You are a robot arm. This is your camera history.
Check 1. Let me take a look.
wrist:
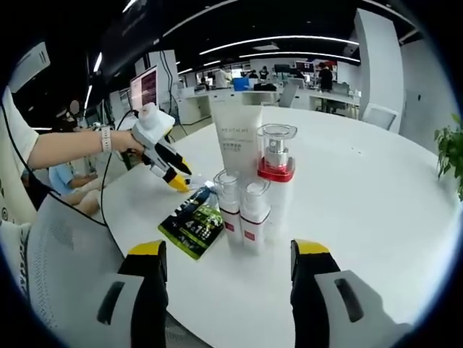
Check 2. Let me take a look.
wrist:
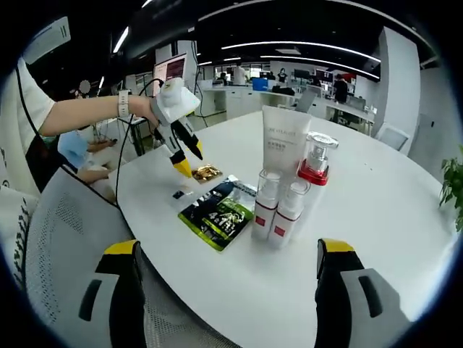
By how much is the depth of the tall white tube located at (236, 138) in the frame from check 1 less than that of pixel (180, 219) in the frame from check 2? 10.5 centimetres
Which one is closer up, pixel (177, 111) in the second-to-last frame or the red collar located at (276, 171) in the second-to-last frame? the red collar located at (276, 171) in the second-to-last frame
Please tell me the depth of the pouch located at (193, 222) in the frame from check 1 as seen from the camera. 26.2 centimetres
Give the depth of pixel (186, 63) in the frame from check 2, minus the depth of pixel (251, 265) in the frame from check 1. 32.6 centimetres
